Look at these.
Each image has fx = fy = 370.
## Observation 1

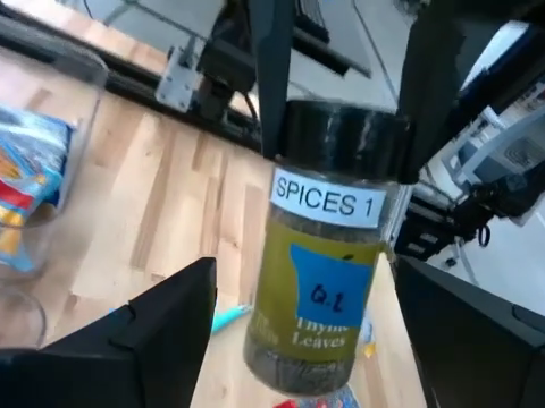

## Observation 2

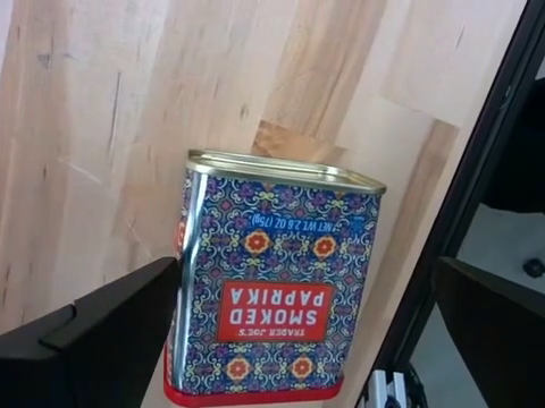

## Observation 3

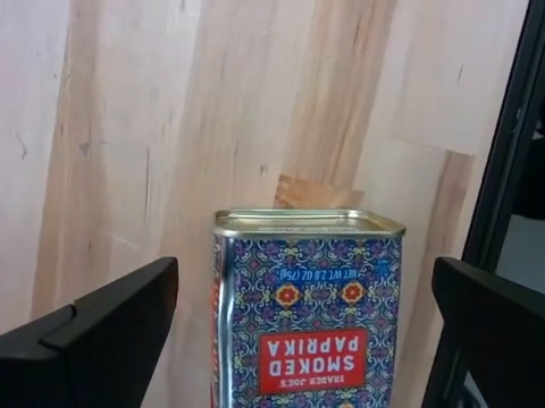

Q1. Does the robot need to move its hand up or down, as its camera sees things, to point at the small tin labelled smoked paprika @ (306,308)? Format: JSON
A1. {"estimate": "down"}

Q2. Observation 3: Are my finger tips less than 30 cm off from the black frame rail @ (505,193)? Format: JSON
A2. {"estimate": true}

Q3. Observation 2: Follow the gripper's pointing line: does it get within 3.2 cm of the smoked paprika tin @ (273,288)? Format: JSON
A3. {"estimate": true}

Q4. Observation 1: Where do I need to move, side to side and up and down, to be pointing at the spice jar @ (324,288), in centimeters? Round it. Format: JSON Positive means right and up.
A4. {"right_cm": 1, "up_cm": -1}

